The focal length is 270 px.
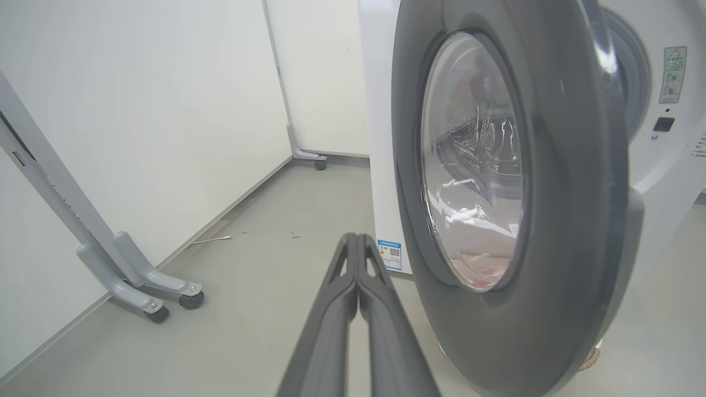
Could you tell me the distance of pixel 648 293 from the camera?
2.188 feet

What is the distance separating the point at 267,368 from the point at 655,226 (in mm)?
739

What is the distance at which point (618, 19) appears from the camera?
34.4cm

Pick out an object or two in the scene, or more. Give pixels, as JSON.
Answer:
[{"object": "blue label", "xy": [389, 254]}]

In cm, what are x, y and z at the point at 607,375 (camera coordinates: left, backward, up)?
(-50.6, -50.7, -32.8)

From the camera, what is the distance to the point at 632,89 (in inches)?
15.04

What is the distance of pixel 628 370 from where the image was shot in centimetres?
51.2

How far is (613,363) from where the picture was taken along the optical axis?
52.5 cm

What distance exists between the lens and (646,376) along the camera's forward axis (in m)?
0.50

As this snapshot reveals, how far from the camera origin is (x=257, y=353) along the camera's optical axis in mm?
514

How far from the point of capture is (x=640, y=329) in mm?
585

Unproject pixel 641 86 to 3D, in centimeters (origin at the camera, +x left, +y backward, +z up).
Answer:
(-43.0, -37.7, 18.7)
